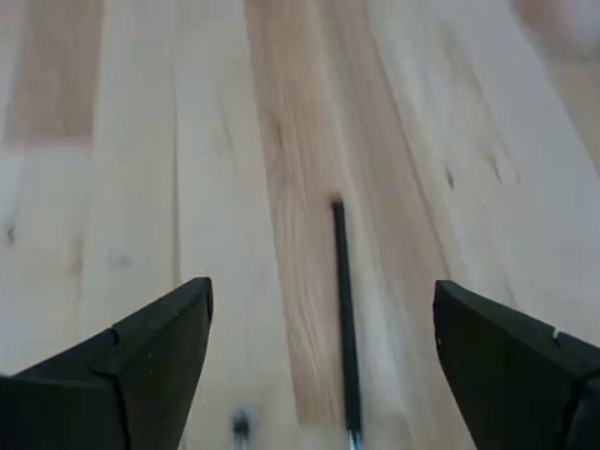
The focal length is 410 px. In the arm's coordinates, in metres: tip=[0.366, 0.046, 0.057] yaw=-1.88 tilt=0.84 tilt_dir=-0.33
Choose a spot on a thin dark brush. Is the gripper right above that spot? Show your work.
Thin dark brush: pixel (346, 321)
Where the gripper would land: (302, 348)
Offset right in the picture ≈ 0.019 m
Offset up in the picture ≈ 0.011 m
Picture right, in the arm's axes = (cos(yaw), sin(yaw)) = (cos(-1.88), sin(-1.88)) = (-0.304, -0.953)
Picture up, in the arm's axes = (-sin(yaw), cos(yaw)) = (0.953, -0.304)
Move = offset right × picture right + offset up × picture up = 0.019 × (-0.304, -0.953) + 0.011 × (0.953, -0.304) = (0.005, -0.021) m
Target = tip + move = (0.366, 0.046) + (0.005, -0.021) = (0.371, 0.025) m
Distance to move = √(0.005² + (-0.021)²) = 0.022 m
Lined up (within 0.02 m)? 0.022 ≥ 0.02, so no
